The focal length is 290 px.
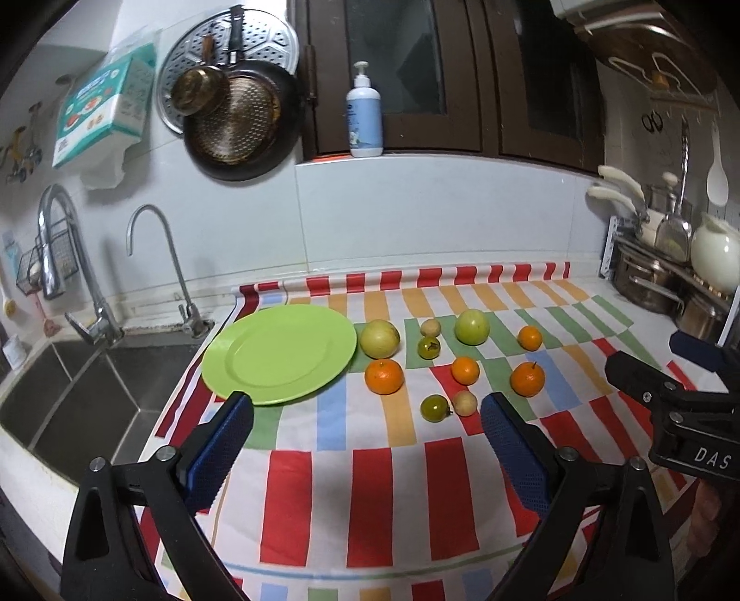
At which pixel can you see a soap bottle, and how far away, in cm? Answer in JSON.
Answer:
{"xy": [364, 116], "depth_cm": 40.5}

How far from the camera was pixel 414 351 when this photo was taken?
1.243 ft

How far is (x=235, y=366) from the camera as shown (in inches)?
14.16

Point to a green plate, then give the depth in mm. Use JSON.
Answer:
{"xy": [278, 356], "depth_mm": 379}

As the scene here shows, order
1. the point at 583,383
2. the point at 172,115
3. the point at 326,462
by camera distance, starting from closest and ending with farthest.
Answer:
1. the point at 326,462
2. the point at 583,383
3. the point at 172,115

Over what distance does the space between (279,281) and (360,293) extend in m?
0.158

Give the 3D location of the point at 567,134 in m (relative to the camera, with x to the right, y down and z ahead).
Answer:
(0.494, -0.442, 0.460)

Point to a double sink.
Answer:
[70, 398]

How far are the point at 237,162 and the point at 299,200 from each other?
0.134m

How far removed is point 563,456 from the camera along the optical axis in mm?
61

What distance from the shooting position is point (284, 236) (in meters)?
0.503

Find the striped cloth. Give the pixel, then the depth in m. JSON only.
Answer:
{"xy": [370, 486], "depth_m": 0.215}

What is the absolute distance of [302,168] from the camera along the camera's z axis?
0.442 metres

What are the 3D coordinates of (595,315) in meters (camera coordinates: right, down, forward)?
(0.431, 0.002, 0.407)

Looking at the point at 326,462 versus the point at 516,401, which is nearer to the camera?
the point at 326,462

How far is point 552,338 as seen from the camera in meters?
0.371

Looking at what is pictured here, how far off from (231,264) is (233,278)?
1.17 inches

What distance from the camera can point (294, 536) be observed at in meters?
0.172

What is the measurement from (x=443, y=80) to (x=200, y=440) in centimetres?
65.8

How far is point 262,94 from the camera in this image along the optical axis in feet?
1.070

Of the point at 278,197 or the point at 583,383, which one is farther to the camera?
the point at 278,197
